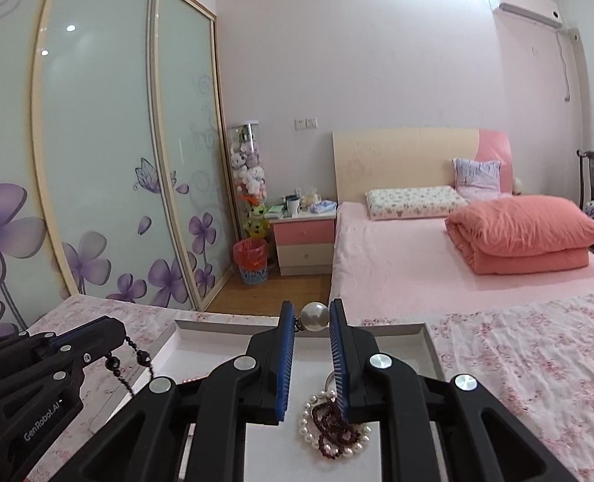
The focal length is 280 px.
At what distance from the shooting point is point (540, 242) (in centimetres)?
77.7

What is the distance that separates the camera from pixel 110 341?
13.2cm

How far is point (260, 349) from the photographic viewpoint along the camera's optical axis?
3.46 inches

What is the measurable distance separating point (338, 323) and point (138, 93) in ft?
5.26

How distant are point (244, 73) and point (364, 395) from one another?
2.40m

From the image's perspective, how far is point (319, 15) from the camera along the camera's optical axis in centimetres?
168.4

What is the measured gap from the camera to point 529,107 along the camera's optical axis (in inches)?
62.02

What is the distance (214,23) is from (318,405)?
2.68m

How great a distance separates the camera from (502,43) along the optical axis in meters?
1.42

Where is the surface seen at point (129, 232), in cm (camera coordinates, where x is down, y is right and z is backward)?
(-3.9, -82.1, -119.0)

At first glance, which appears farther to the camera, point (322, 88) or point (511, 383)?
point (322, 88)

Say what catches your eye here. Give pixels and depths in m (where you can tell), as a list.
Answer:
- round pearl-like bead (315, 317): 0.118 m
- dark beaded strand (145, 358)

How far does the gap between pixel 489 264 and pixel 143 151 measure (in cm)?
171.6

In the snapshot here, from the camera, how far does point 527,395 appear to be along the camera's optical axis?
176mm

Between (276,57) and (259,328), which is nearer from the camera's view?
(259,328)

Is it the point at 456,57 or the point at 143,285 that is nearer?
the point at 143,285

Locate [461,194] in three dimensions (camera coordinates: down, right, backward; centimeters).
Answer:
(-32.5, 114.6, -169.4)

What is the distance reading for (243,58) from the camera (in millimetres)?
1912
